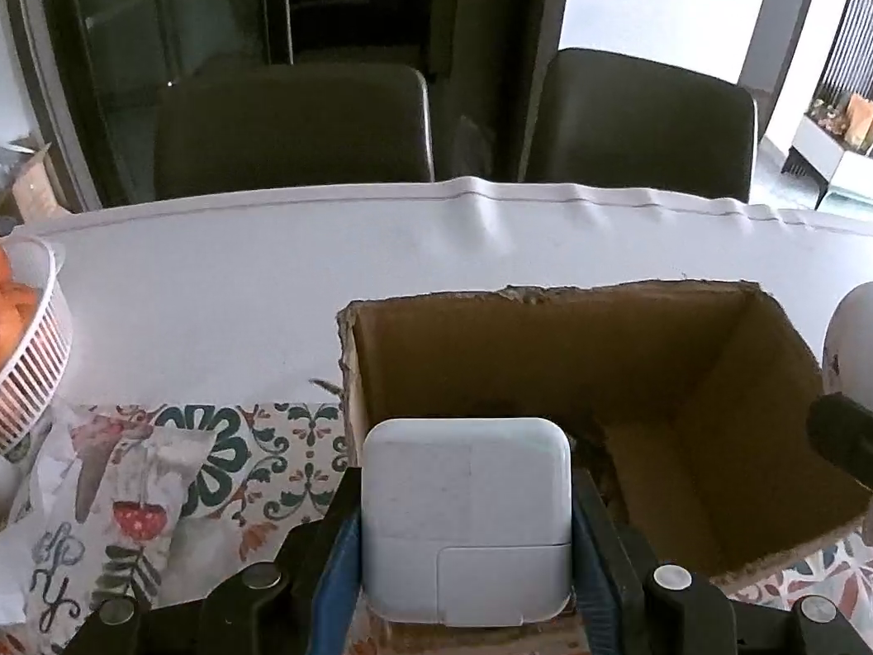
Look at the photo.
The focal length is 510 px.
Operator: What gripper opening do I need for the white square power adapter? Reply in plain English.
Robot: I'd estimate 4.2 cm.
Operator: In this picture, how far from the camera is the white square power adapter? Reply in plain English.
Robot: It's 9.6 cm away.
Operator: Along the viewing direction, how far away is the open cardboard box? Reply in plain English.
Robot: It's about 30.7 cm away.
